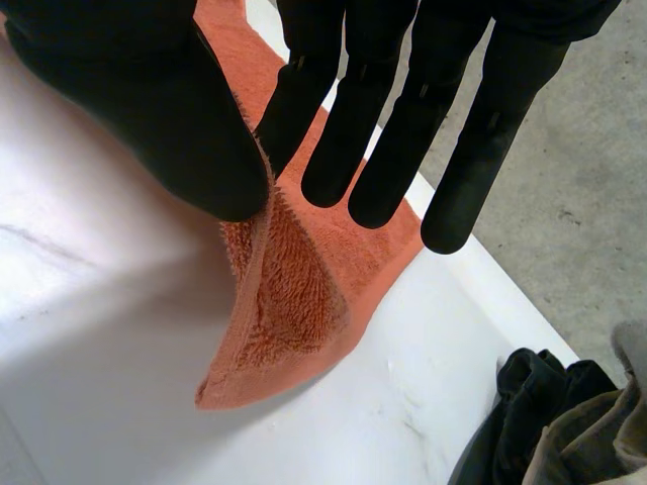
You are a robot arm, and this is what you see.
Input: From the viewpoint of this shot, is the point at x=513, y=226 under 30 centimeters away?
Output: no
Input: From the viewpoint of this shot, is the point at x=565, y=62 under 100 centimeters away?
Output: yes
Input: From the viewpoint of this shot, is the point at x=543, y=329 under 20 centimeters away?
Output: no
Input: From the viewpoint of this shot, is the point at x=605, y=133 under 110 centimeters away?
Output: yes
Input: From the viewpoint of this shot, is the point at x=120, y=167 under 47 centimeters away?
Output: yes
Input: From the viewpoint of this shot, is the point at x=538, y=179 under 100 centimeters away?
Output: yes
